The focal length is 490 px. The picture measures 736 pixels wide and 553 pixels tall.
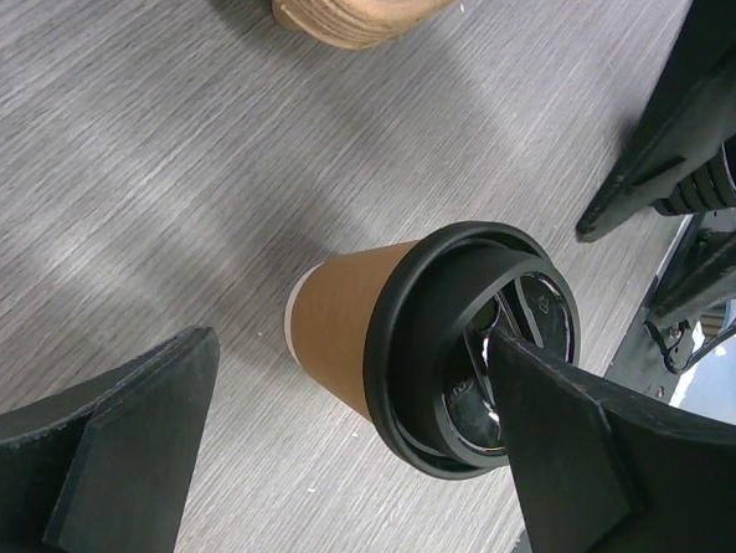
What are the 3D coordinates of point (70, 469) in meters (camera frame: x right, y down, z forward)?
(-0.045, 0.029, 0.073)

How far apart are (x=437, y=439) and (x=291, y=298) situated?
0.108m

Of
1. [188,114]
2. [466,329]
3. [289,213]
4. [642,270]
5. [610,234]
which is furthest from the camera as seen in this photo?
[642,270]

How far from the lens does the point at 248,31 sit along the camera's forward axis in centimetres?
21.4

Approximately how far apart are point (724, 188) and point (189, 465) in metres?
0.401

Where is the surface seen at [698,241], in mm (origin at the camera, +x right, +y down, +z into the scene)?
(310, -33, 456)

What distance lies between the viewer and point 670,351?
43.7 centimetres

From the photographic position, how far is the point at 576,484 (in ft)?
0.297

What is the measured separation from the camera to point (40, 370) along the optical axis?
0.574 feet

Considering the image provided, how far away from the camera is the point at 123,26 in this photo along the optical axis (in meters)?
0.186

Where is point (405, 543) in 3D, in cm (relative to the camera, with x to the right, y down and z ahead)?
(2.2, 15.5, 28.1)

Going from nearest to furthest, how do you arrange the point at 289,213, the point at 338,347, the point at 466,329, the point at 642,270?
the point at 466,329, the point at 338,347, the point at 289,213, the point at 642,270

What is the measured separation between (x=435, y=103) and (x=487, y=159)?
0.051 meters

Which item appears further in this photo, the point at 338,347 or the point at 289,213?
the point at 289,213

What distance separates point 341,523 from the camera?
0.254 metres

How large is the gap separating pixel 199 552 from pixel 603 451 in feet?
0.645

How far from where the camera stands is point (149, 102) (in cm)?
19.2

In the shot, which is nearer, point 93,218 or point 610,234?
point 93,218

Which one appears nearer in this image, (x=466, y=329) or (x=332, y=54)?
(x=466, y=329)

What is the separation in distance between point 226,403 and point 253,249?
7.0 centimetres

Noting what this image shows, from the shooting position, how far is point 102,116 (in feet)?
0.600

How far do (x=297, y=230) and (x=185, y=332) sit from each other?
0.105 m

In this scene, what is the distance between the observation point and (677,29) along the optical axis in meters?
0.440
